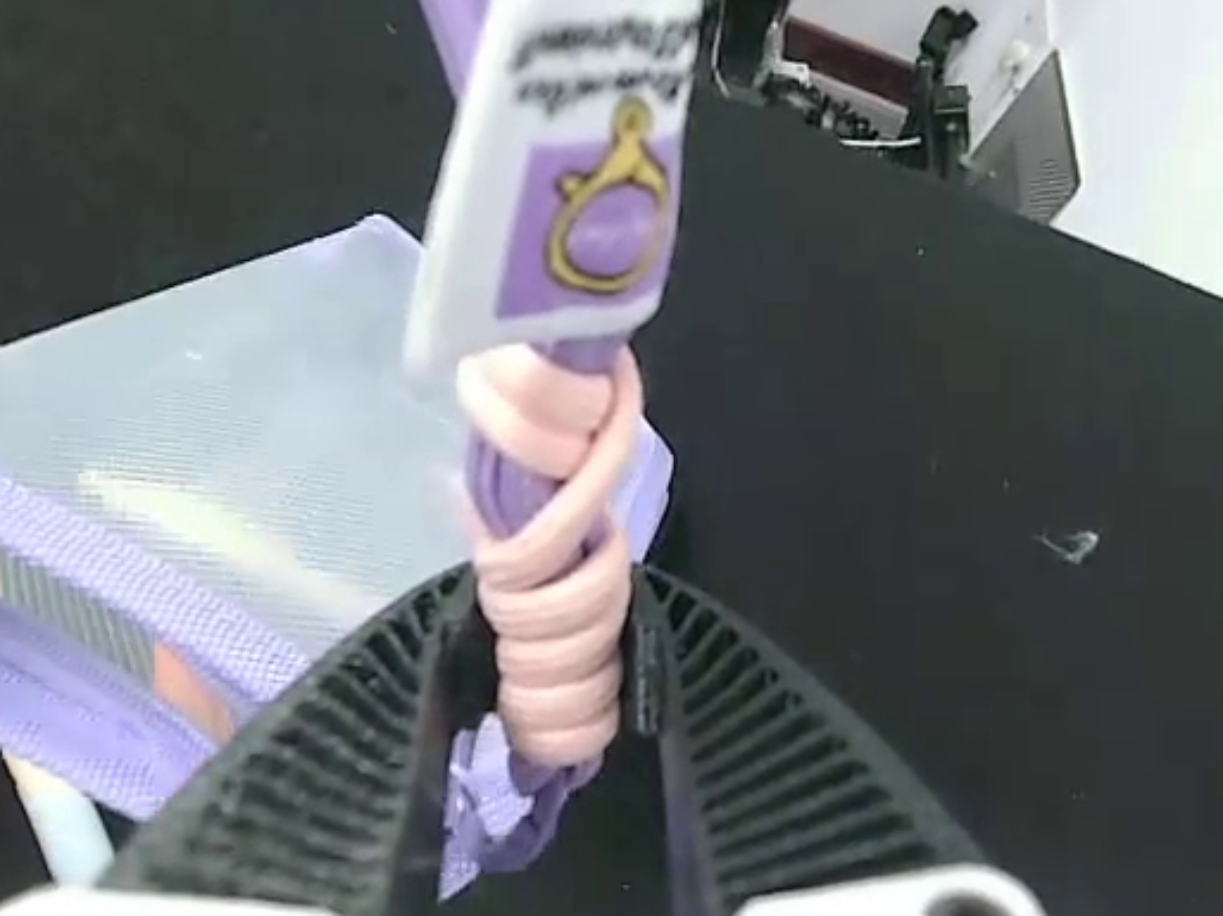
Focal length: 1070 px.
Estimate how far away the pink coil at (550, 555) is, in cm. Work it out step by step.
Real size ≈ 1.7 cm
Endpoints: (477, 555), (629, 555)
Size in the image = 629 - 477 = 152 px
Distance = focal length · real size / size in the image = 1070 · 1.7 / 152 = 12.0 cm
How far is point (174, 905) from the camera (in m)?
0.073
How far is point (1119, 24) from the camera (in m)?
1.139
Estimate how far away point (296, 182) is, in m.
0.357
